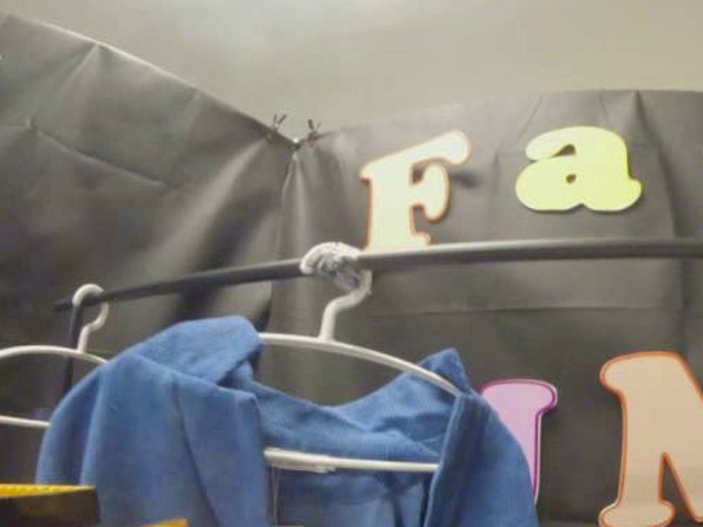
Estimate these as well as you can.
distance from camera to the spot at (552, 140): 828 mm.
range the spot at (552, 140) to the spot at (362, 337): 602 mm.
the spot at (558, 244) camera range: 303 mm.
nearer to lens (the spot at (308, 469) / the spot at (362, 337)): The spot at (308, 469).
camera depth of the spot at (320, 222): 1007 mm.
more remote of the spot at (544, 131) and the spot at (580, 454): The spot at (544, 131).
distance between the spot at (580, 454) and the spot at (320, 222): 757 mm.
